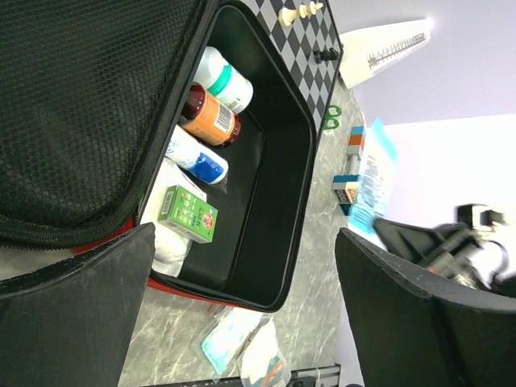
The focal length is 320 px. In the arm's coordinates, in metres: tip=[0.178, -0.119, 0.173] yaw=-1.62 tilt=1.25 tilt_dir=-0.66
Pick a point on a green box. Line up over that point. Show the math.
Green box: pixel (187, 213)
Where the gripper would land: (64, 218)
Offset right in the image ~ 0.089 m
Offset up in the image ~ 0.002 m
Image right, in the arm's axes = (cos(yaw), sin(yaw)) = (cos(-1.62), sin(-1.62)) = (-0.049, -0.999)
Image up, in the arm's axes = (-sin(yaw), cos(yaw)) = (0.999, -0.049)
Move = offset right * image right + offset up * image up = 0.089 * (-0.049, -0.999) + 0.002 * (0.999, -0.049) = (-0.002, -0.089) m
Target = tip + move = (0.178, -0.119) + (-0.002, -0.089) = (0.176, -0.208) m
Length of the move = sqrt((-0.002)**2 + (-0.089)**2) = 0.089 m
Lined up already (within 0.02 m)? 0.089 >= 0.02, so no
